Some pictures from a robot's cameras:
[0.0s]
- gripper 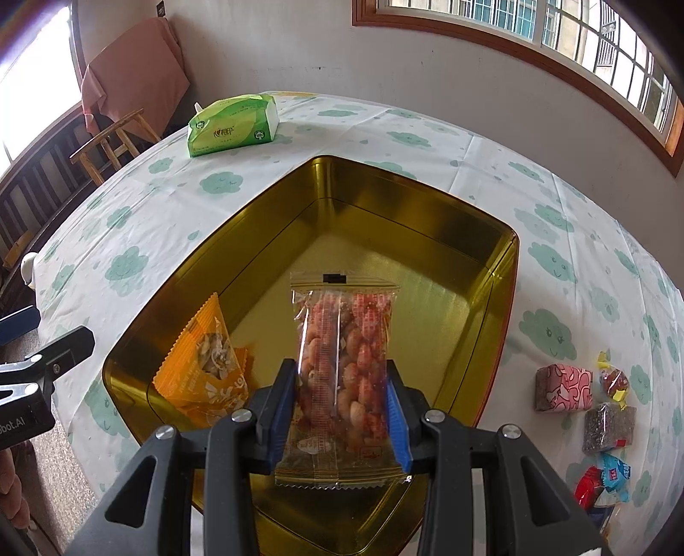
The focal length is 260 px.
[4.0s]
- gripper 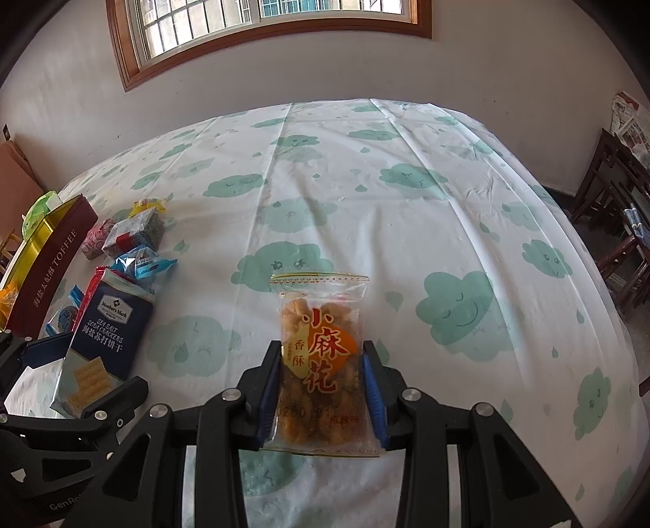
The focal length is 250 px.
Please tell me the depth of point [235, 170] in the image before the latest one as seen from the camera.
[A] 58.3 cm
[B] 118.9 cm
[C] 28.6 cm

[C]

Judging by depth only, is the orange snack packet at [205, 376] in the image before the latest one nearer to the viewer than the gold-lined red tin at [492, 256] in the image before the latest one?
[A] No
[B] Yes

[B]

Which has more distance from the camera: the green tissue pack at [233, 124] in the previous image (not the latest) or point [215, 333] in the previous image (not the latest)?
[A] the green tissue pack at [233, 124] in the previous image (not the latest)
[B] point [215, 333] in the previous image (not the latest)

[A]

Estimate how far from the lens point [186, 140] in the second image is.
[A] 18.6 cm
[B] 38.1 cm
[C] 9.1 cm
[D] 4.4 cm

[B]

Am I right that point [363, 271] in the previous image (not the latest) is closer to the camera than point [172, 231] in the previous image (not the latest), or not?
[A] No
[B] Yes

[B]

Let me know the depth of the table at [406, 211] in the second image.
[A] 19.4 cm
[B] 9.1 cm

[A]

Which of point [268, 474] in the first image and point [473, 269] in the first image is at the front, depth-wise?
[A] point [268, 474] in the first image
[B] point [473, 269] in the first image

[A]

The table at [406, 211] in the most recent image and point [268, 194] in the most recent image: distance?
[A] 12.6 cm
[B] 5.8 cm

[A]

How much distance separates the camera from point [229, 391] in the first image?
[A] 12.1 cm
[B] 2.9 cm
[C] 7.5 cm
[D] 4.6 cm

[A]

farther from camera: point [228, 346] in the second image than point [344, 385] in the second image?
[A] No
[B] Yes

[B]

